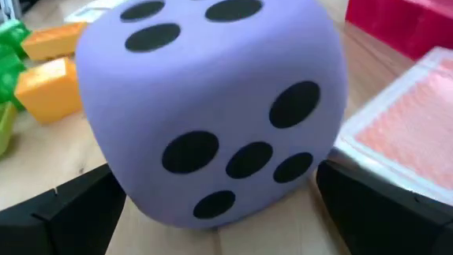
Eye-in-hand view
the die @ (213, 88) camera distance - 5.7cm.
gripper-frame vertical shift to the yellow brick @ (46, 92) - Up by 1.3cm.
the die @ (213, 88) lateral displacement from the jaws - Left by 0.8cm.
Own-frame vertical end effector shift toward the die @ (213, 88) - Up.
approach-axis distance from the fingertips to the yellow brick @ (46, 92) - 8.2cm.
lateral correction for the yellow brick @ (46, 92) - Left.
